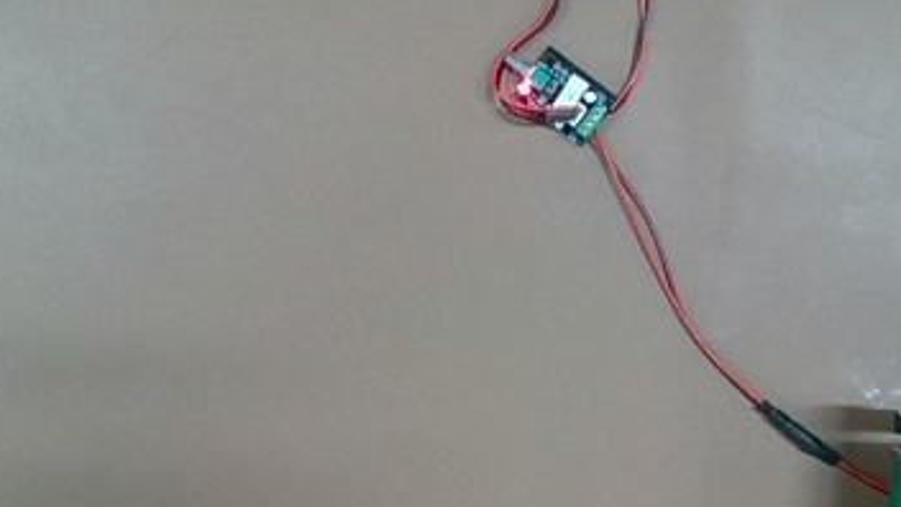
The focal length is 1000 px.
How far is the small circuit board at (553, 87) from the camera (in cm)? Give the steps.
True size: about 5.2 cm
Edge pixels: (525, 67), (599, 122)
Apparent size = sqrt((599 - 525)^2 + (122 - 67)^2) = 92 px
Distance = focal length * true size / apparent size = 1000 * 5.2 / 92 = 56.5 cm
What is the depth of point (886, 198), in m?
0.586
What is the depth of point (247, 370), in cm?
59.2
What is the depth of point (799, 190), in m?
0.585
